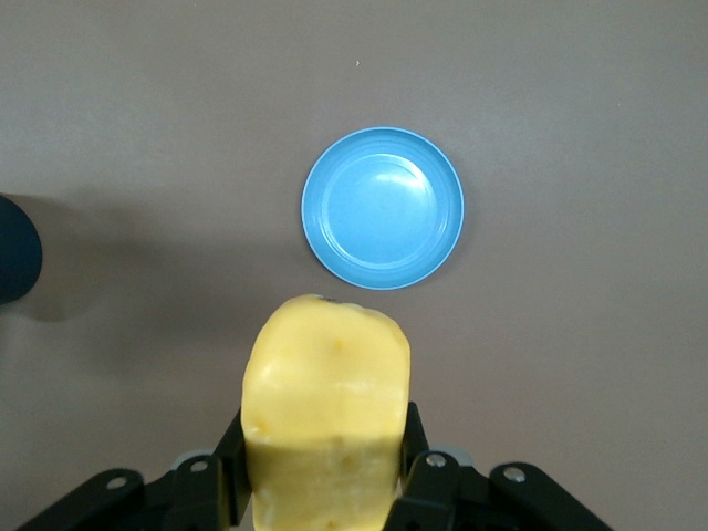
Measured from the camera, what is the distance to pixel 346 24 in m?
0.509

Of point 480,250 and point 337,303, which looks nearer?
point 337,303

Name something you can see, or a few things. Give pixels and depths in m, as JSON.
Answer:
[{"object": "potato", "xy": [323, 418], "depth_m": 0.126}]

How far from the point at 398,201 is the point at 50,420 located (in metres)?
0.606

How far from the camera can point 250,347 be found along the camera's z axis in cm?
59.0

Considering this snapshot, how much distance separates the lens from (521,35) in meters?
0.498

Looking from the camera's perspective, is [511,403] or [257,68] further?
[511,403]

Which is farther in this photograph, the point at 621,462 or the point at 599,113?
the point at 621,462

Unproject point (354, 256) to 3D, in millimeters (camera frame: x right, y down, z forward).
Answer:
(-2, -14, 549)

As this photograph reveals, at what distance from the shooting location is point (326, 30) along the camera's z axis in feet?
1.678

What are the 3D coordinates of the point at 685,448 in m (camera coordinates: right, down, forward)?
(0.444, 0.245, 0.573)

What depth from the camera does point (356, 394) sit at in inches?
4.99

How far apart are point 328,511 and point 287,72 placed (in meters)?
0.508

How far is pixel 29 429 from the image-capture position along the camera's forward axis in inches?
25.17

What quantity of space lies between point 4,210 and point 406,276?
52.6 centimetres

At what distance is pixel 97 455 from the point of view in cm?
63.9

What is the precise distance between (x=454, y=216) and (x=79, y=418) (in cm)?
61.4

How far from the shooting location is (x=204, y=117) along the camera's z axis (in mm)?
540
